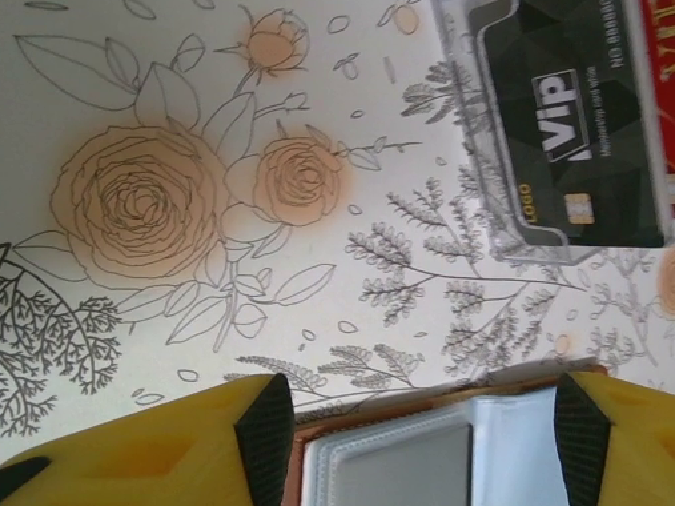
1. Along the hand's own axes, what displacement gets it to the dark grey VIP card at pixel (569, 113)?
Right: 49 mm, up: 25 mm, forward: 97 mm
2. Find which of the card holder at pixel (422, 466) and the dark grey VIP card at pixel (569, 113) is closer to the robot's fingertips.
The card holder
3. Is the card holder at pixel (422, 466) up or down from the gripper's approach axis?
Down
